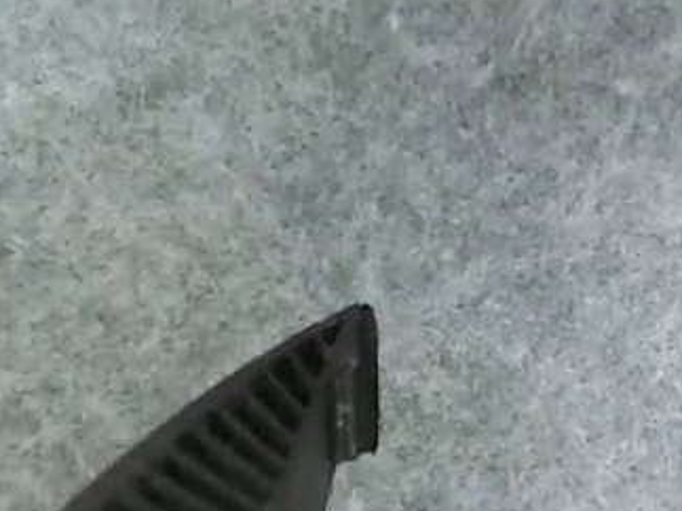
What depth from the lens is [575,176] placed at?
16.8cm

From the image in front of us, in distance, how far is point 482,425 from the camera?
172 millimetres

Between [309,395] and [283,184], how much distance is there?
0.204 ft

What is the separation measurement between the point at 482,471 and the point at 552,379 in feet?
0.07

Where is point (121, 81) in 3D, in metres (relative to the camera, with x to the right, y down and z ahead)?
(-0.038, -0.031, 0.171)

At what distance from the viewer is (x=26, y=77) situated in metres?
0.17

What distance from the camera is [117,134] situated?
0.563 ft

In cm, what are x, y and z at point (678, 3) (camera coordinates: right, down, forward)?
(6.1, -4.5, 16.4)

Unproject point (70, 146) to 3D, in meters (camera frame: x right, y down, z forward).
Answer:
(-0.047, -0.019, 0.172)

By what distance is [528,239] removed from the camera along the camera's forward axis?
0.556ft

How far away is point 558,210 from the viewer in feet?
0.55

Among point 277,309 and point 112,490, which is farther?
point 277,309

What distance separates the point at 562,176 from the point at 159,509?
100mm

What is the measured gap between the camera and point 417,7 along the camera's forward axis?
0.17 metres

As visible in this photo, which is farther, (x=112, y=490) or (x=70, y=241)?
(x=70, y=241)

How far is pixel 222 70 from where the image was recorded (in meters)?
0.17

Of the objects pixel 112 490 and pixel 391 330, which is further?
pixel 391 330

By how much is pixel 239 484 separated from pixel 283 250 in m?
0.07

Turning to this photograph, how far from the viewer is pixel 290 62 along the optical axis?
0.17m

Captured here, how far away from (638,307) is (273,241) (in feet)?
0.22

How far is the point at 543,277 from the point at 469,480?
0.127 ft
